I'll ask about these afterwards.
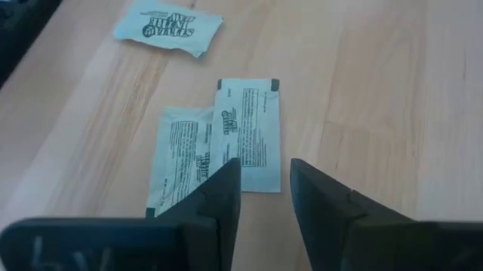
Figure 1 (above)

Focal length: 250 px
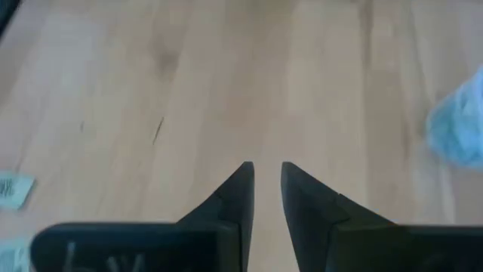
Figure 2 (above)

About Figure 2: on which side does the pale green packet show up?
left
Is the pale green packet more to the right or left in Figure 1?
left
